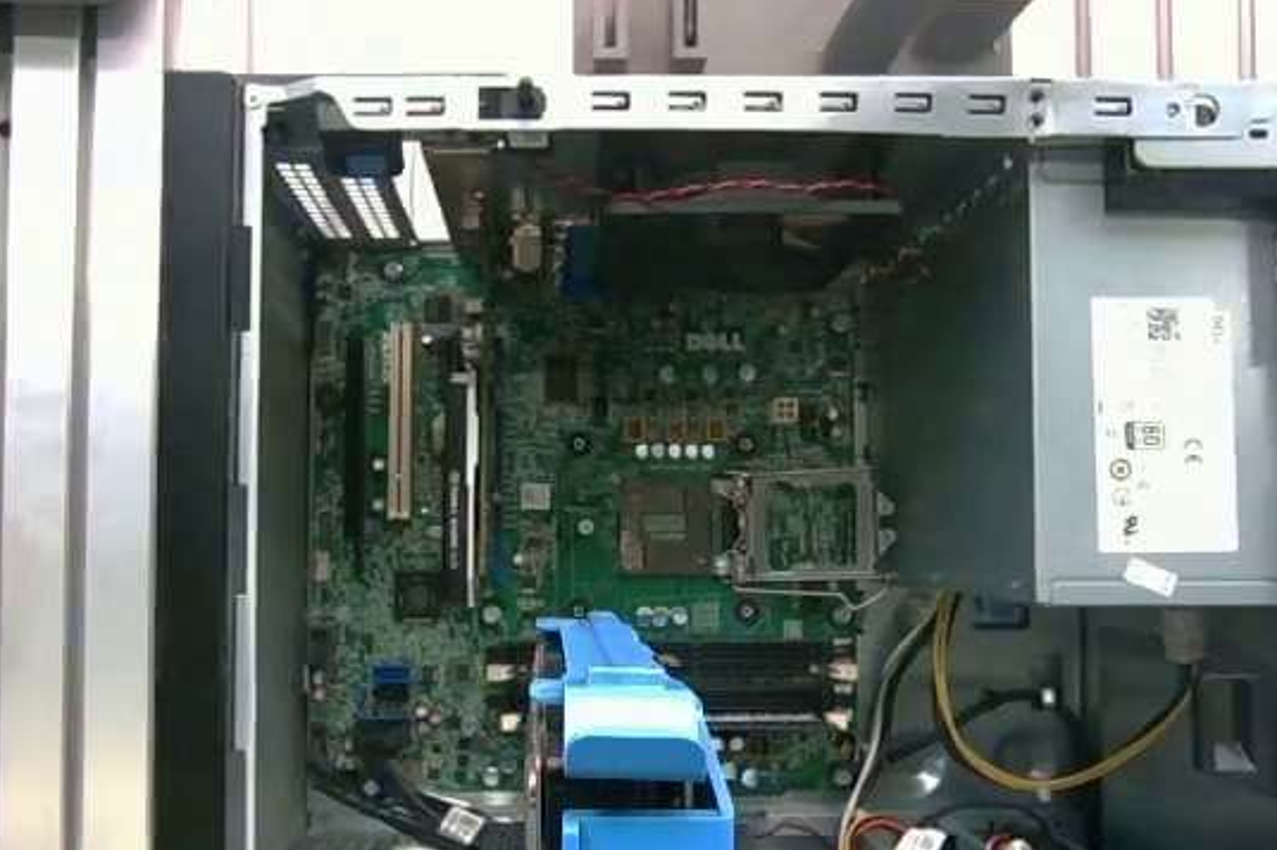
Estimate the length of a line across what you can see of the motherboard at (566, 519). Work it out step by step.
True span ≈ 24.4 cm
Edges: (312, 515), (874, 525)
Span in pixels = √((874 − 312)² + (525 − 515)²) = 562 px
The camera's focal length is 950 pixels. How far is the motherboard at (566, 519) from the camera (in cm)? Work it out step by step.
Distance = focal length × true span / span in pixels = 950 × 24.4 / 562 = 41.2 cm
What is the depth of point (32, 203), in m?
0.447
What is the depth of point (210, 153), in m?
0.269
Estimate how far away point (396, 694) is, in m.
0.411
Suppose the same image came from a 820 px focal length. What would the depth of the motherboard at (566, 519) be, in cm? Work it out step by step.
Distance = focal length × true span / span in pixels = 820 × 24.4 / 562 = 35.6 cm
